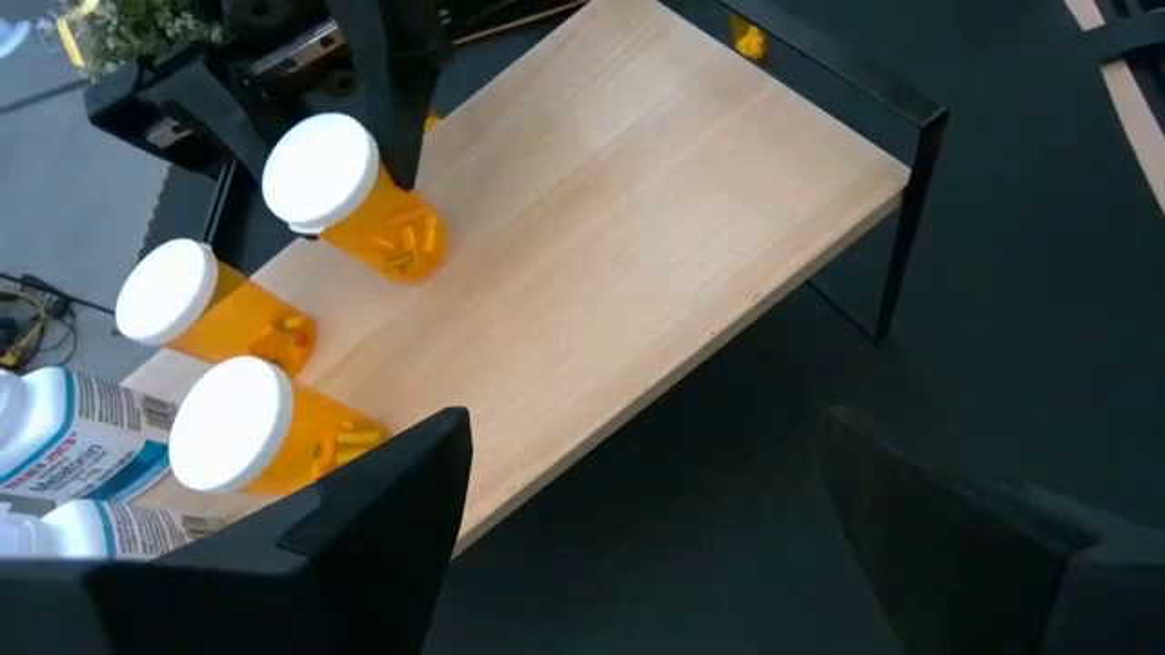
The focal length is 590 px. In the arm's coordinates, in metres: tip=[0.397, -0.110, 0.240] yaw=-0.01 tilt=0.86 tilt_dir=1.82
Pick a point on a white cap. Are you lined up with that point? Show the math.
White cap: pixel (321, 171)
Going straight down, the gripper lands at: (737, 567)
Gap right in the image ≈ -0.114 m
Gap up in the image ≈ 0.112 m
Image right, in the arm's axes = (cos(yaw), sin(yaw)) = (cos(-0.01), sin(-0.01)) = (1.000, -0.010)
Image up, in the arm's axes = (-sin(yaw), cos(yaw)) = (0.010, 1.000)
Move = gap right * image right + gap up * image up = -0.114 * (1.000, -0.010) + 0.112 * (0.010, 1.000) = (-0.113, 0.113) m
Target = tip + move = (0.397, -0.110) + (-0.113, 0.113) = (0.284, 0.003) m
Distance to move = sqrt((-0.113)^2 + 0.113^2) = 0.160 m
Lined up (within 0.02 m)? 0.160 >= 0.02, so no
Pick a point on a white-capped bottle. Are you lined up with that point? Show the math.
White-capped bottle: pixel (82, 426)
Going straight down, the gripper lands at: (737, 567)
Gap right in the image ≈ -0.242 m
Gap up in the image ≈ 0.043 m
Image right, in the arm's axes = (cos(yaw), sin(yaw)) = (cos(-0.01), sin(-0.01)) = (1.000, -0.010)
Image up, in the arm's axes = (-sin(yaw), cos(yaw)) = (0.010, 1.000)
Move = gap right * image right + gap up * image up = -0.242 * (1.000, -0.010) + 0.043 * (0.010, 1.000) = (-0.242, 0.045) m
Target = tip + move = (0.397, -0.110) + (-0.242, 0.045) = (0.155, -0.065) m
Distance to move = sqrt((-0.242)^2 + 0.045^2) = 0.246 m
Lined up (within 0.02 m)? 0.246 >= 0.02, so no
